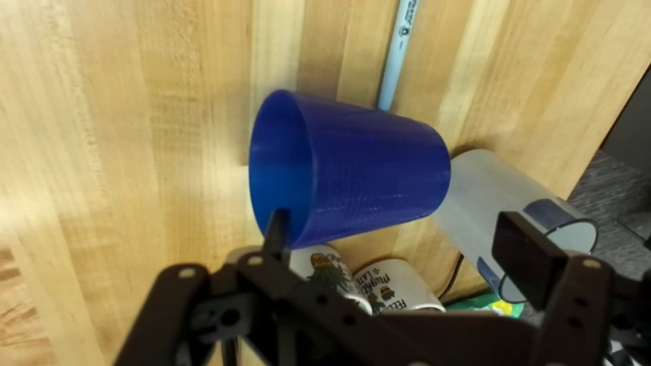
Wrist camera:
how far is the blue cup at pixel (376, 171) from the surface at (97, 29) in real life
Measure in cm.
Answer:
14.0
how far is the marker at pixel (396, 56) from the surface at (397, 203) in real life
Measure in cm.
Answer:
8.9
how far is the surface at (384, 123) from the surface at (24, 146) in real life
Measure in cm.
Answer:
17.8
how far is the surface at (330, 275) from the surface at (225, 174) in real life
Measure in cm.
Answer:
10.2
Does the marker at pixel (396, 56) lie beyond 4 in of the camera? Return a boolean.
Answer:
true
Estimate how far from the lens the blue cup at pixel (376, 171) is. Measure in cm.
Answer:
16.7
